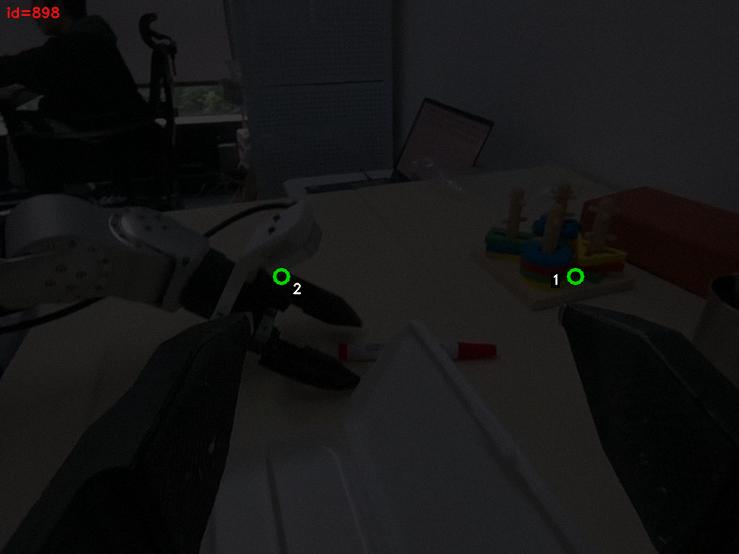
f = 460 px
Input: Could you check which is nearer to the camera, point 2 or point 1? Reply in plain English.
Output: Point 2 is the nearer one.
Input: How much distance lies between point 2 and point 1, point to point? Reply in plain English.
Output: ~327 mm
